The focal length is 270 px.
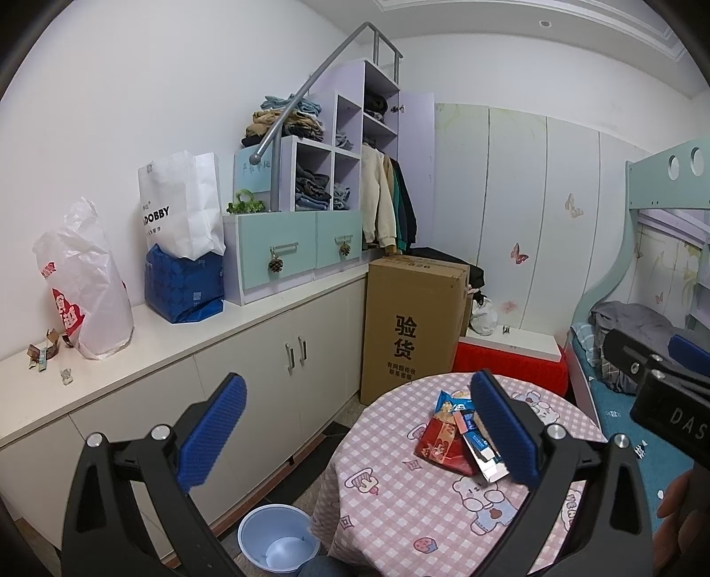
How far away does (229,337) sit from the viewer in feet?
2.27

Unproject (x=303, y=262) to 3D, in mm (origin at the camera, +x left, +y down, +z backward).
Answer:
(211, -137, -1062)

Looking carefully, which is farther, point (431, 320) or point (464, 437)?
point (431, 320)

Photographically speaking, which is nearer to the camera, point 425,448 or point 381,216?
point 425,448

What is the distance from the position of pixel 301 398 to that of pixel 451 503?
0.84 meters

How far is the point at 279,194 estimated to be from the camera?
95.5 cm

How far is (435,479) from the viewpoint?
0.35 meters

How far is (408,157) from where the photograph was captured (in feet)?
5.33

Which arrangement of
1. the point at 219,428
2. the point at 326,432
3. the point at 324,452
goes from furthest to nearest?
the point at 326,432
the point at 324,452
the point at 219,428

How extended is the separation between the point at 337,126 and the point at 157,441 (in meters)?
1.54

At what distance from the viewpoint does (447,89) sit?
1.41m

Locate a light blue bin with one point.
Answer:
(278,544)

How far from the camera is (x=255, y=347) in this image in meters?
0.79

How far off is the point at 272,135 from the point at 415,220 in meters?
1.04

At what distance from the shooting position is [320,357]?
1.12 m

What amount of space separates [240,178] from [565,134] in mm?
1918

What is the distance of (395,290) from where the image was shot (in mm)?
1243

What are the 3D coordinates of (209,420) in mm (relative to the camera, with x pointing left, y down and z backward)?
(53, 44, -80)
